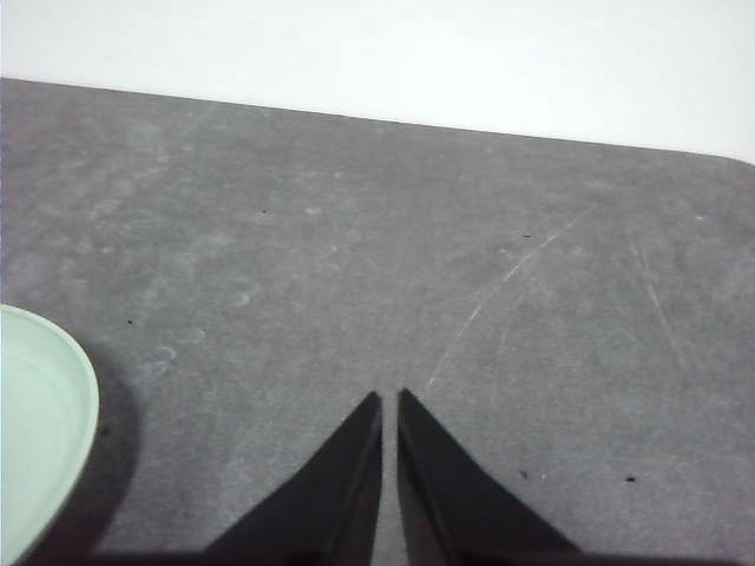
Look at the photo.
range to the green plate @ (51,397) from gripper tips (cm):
20.3
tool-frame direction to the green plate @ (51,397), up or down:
down
